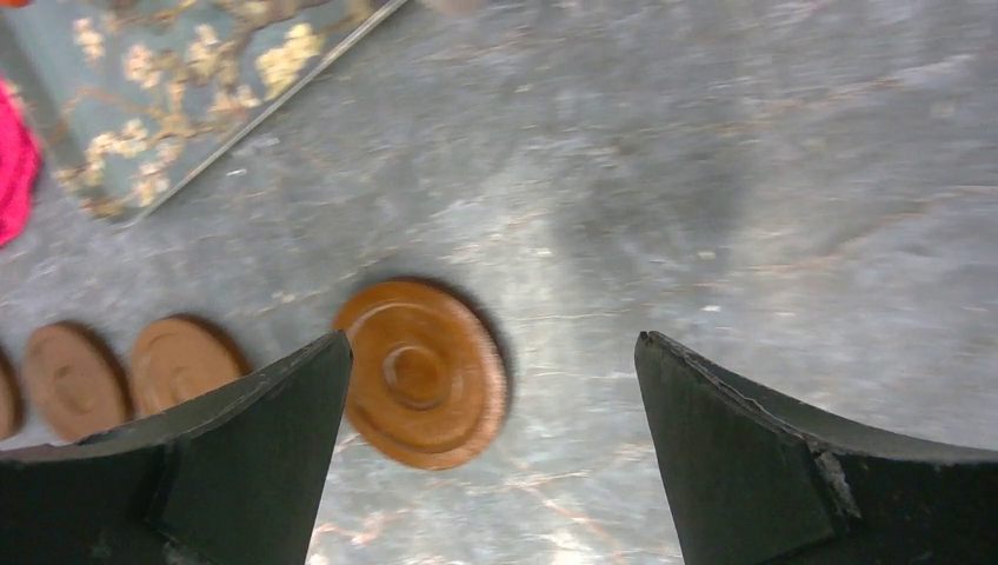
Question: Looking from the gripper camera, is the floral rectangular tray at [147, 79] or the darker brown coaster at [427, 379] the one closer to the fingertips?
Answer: The darker brown coaster

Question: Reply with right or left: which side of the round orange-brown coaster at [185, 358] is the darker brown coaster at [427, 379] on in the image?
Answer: Right

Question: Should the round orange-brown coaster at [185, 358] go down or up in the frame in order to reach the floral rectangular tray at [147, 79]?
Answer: Up

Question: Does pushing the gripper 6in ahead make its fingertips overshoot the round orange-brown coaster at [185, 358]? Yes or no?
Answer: Yes

